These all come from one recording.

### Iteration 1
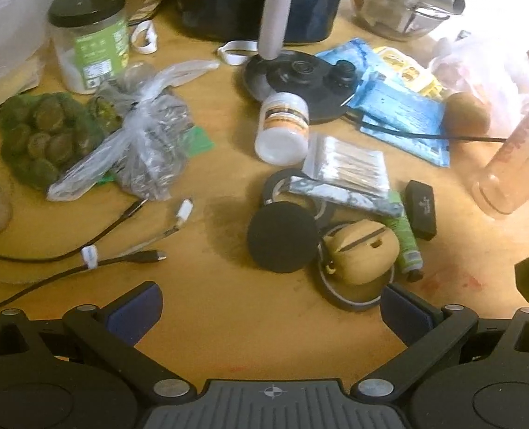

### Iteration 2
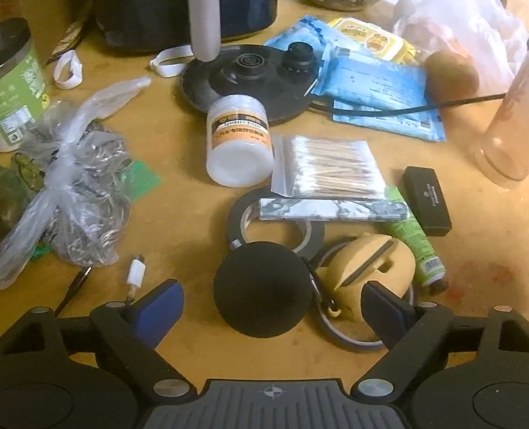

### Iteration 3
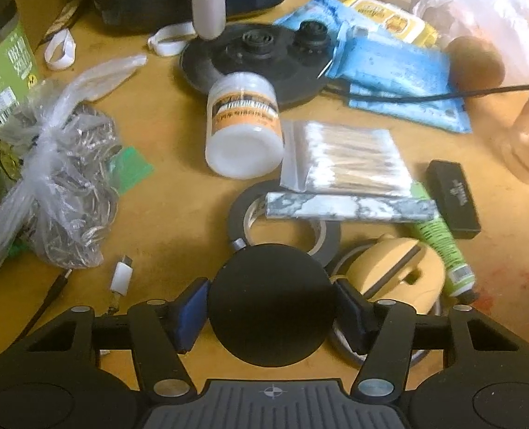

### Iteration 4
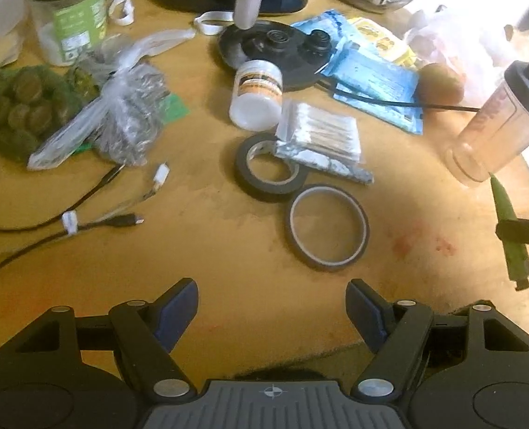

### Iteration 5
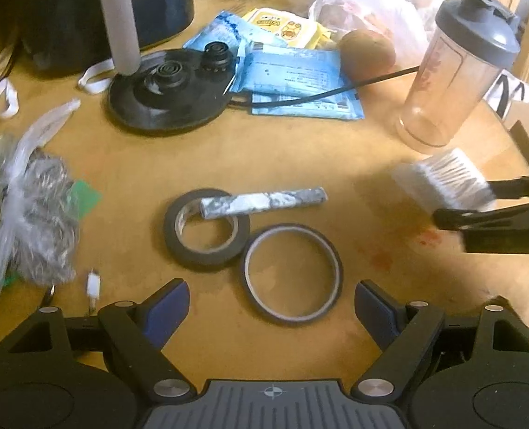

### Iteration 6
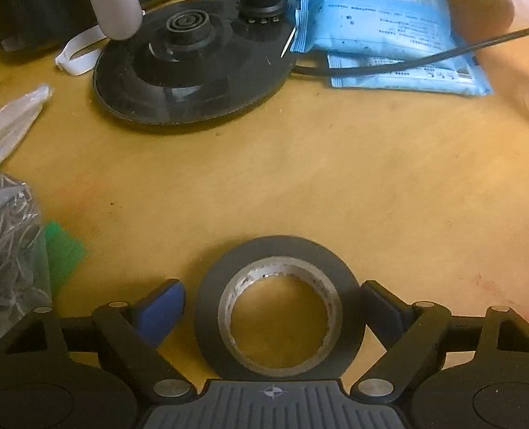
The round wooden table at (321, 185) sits 0.180 m from the camera.
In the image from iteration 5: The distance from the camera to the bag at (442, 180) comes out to 0.248 m.
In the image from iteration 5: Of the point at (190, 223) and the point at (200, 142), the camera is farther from the point at (200, 142).
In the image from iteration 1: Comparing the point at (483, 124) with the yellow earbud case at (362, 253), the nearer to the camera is the yellow earbud case at (362, 253).
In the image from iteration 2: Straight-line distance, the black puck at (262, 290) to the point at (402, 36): 0.403 m.
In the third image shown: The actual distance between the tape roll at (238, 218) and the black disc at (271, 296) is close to 0.084 m.
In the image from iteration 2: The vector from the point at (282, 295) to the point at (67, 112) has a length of 0.237 m.
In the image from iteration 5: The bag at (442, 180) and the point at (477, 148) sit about 0.138 m from each other.
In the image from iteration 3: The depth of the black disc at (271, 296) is 0.127 m.
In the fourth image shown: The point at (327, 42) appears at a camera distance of 0.398 m.
